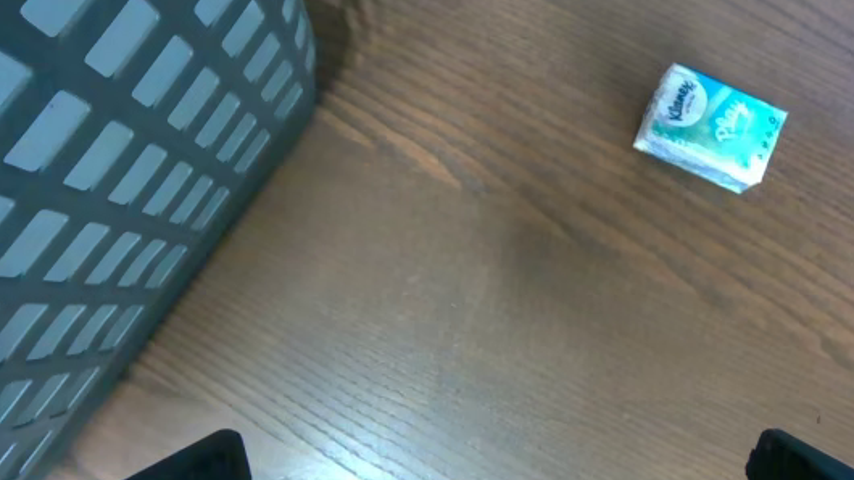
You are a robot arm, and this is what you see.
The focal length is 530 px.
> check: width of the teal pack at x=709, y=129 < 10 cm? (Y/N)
Y.
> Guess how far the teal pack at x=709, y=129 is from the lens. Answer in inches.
12.1 in.
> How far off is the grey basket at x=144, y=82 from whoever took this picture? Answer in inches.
7.0 in.
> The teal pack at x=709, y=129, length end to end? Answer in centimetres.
7.6 cm.
